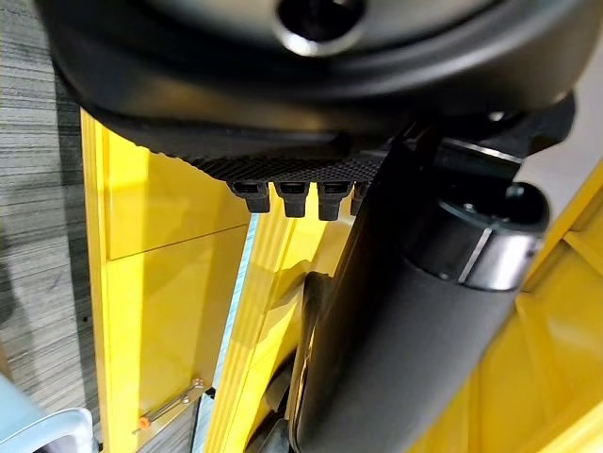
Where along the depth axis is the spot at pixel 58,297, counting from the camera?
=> 30.1 inches
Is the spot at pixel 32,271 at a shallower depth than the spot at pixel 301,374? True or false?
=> false
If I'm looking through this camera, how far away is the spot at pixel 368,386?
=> 2.5 inches
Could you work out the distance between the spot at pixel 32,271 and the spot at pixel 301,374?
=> 35.2 inches
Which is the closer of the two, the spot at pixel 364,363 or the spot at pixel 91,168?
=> the spot at pixel 364,363
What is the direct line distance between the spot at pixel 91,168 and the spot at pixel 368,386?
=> 26.1 inches
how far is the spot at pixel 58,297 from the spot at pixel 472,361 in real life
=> 40.2 inches
